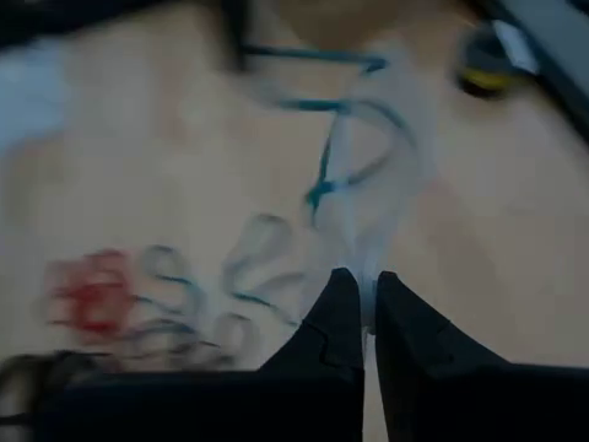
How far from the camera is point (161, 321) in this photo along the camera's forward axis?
0.325 metres

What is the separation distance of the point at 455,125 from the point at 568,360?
216 mm

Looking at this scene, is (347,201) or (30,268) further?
(30,268)

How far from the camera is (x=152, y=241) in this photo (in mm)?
362

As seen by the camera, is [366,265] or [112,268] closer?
[366,265]

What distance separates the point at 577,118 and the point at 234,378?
0.400 meters

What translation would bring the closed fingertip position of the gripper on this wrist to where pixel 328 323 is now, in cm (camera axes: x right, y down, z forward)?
(-1.2, 0.0, -3.5)

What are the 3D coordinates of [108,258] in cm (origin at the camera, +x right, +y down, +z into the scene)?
(-16.3, 3.3, 36.1)

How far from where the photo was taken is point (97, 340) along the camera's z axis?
32.6 cm

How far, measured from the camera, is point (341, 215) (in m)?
0.340

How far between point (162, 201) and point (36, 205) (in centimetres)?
13.2

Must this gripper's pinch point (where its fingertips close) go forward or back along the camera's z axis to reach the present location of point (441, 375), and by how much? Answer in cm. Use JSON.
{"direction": "back", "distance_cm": 5.4}

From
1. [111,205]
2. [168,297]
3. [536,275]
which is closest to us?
[536,275]

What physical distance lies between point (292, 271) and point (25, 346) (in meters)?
0.225

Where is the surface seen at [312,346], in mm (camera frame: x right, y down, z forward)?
(3, 20, 65)

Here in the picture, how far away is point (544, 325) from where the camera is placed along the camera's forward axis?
27.1 centimetres

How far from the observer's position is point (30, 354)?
13.04 inches

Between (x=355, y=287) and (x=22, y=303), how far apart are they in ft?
1.200

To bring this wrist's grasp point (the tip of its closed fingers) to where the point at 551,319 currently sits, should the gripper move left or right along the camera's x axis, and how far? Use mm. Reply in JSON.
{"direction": "right", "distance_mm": 166}

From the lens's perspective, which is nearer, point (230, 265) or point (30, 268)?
point (230, 265)

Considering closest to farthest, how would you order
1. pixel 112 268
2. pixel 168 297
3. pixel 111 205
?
pixel 168 297, pixel 112 268, pixel 111 205

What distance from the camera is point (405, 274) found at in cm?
30.7

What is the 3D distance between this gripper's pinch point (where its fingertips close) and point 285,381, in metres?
0.075

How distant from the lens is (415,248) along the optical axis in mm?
315

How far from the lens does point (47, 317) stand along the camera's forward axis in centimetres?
34.4

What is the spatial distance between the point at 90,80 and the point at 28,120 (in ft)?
0.263

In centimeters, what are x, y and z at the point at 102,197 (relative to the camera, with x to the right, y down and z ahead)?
(-18.4, -2.3, 39.6)
